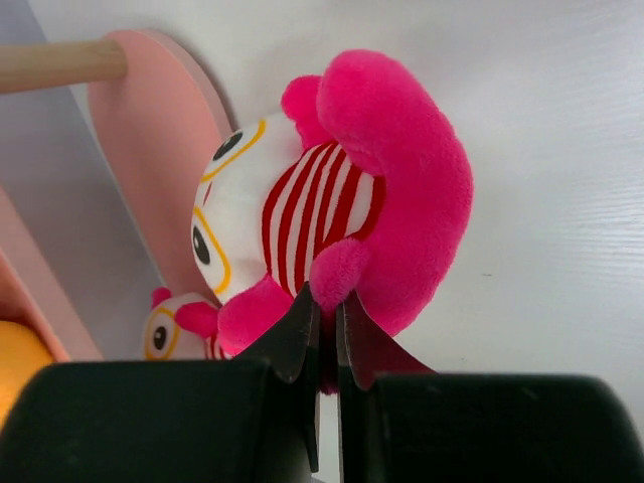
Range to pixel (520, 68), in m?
0.208 m

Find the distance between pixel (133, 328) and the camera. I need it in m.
0.528 m

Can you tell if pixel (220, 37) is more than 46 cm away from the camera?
Nope

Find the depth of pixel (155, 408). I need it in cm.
3.2 cm

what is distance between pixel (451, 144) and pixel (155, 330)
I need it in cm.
34.2 cm

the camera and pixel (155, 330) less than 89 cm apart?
Yep

